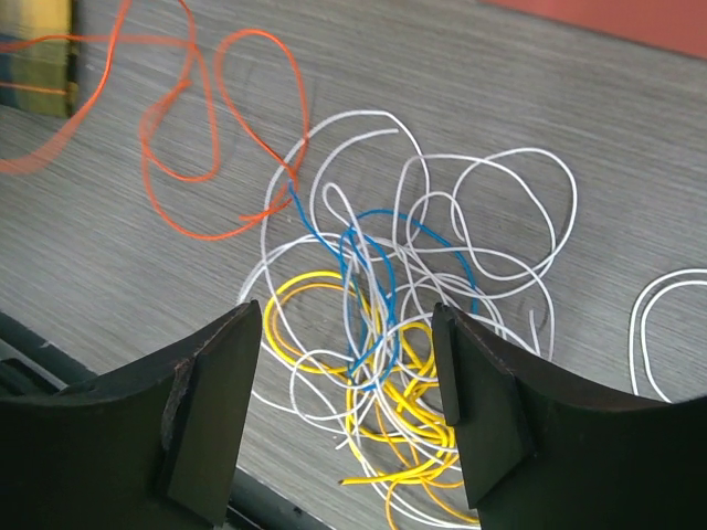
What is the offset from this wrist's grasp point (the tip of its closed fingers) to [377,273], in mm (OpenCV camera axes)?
(16, -13, 114)

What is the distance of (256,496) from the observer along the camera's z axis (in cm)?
31.4

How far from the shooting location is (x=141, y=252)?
12.42 inches

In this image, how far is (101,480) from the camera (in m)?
0.061

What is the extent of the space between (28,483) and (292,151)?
0.246 m

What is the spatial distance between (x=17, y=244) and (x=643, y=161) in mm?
448

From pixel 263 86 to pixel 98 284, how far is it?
195 millimetres

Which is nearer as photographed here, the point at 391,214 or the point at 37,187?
the point at 391,214

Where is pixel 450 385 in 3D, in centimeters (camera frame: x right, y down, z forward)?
(2.9, 3.7, 13.3)

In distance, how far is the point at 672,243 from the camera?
0.710 ft

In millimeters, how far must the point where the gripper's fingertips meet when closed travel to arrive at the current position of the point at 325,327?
128

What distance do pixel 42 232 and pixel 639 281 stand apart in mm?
418

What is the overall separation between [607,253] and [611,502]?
7.88 inches

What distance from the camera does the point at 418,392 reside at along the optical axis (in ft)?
0.821

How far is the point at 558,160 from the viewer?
229mm

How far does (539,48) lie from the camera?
0.759 ft

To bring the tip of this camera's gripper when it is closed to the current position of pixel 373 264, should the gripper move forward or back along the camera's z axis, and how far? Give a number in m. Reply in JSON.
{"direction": "forward", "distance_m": 0.114}

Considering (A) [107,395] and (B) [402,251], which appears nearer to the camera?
(A) [107,395]

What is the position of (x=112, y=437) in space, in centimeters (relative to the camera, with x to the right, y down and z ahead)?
(-3.4, 2.4, 6.0)

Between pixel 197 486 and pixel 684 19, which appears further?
pixel 684 19

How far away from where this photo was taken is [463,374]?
118 mm

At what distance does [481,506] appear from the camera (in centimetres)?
10.1

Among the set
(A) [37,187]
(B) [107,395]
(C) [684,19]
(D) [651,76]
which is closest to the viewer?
(B) [107,395]

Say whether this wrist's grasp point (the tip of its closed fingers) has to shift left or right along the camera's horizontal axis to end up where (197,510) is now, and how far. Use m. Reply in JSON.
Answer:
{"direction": "left", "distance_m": 0.031}

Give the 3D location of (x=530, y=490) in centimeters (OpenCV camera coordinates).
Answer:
(3.0, 3.9, 7.3)

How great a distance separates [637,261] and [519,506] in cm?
18.9

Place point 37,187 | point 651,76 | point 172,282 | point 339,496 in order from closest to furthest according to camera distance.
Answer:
point 651,76
point 339,496
point 172,282
point 37,187
